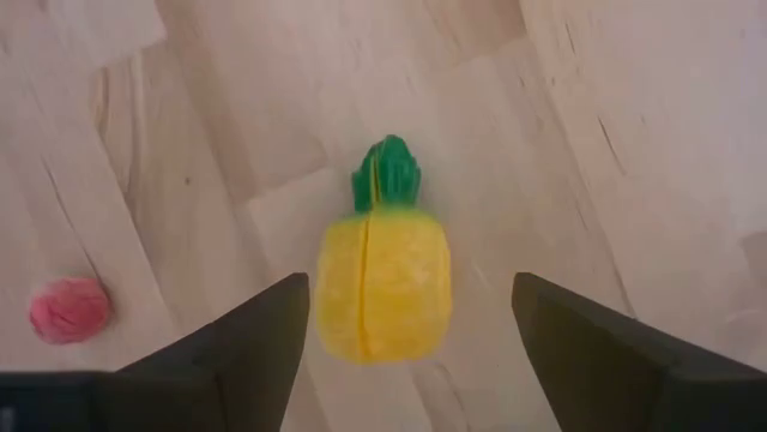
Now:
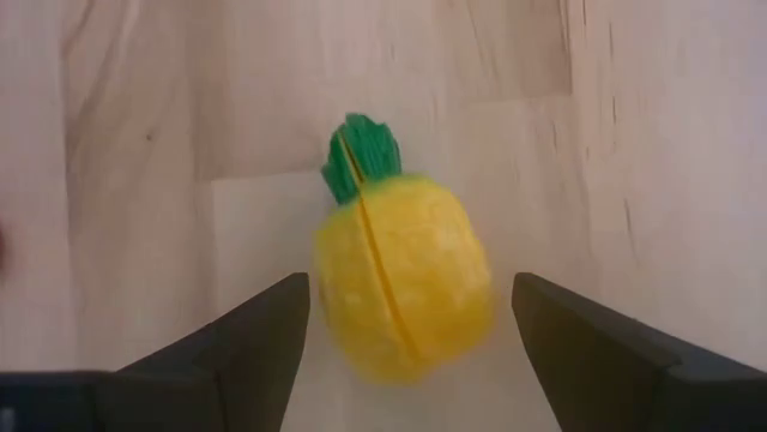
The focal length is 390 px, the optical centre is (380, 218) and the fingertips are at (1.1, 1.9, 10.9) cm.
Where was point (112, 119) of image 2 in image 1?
[154, 175]
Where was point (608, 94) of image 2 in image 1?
[560, 23]
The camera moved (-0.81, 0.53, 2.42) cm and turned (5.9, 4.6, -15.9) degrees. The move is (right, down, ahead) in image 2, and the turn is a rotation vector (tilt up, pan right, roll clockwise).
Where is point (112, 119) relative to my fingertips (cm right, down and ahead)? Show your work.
Same point in image 1: (154, 175)
Lens distortion: small
Without the rotation = (154, 175) rotated by (-5.9, -4.6, 15.9) degrees = (130, 147)
Shift in y = 147 − 119 = 28 px
Pixels from centre = 147 − 218 = -71 px
Depth = (focal length × move down − pixels from centre × move ahead) / shift = (390 × 0.53 − (-71) × 2.42) / 28 = (206.7 − (-171.82)) / 28 = 378.52 / 28 = 13.5 cm
Right of the camera = (x − centre x) × depth / focal length = (112 − 380) × 13.5 / 390 = -9.3 cm
Down from the camera = (y − centre y) × depth / focal length = (119 − 218) × 13.5 / 390 = -3.4 cm
From the fingertips = (right, down, depth) − fingertips = (-9.3, -3.4, 13.5) − (1.1, 1.9, 10.9) = (-10.4, -5.3, 2.6) cm
Between the fingers? no
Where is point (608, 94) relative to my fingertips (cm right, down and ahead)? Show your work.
Same point in image 1: (560, 23)
Lens distortion: small
Without the rotation = (560, 23) rotated by (-5.9, -4.6, 15.9) degrees = (555, 124)
Shift in x = 555 − 608 = -53 px
Pixels from centre = 555 − 380 = 175 px
Depth = (focal length × move right − pixels from centre × move ahead) / shift = (390 × (-0.81) − 175 × 2.42) / (-53) = (-315.9 − 423.5) / (-53) = -739.4 / (-53) = 14.0 cm
Right of the camera = (x − centre x) × depth / focal length = (608 − 380) × 14.0 / 390 = 8.2 cm
Down from the camera = (y − centre y) × depth / focal length = (94 − 218) × 14.0 / 390 = -4.5 cm
From the fingertips = (right, down, depth) − fingertips = (8.2, -4.5, 14.0) − (1.1, 1.9, 10.9) = (7.1, -6.4, 3.1) cm
Between the fingers? no
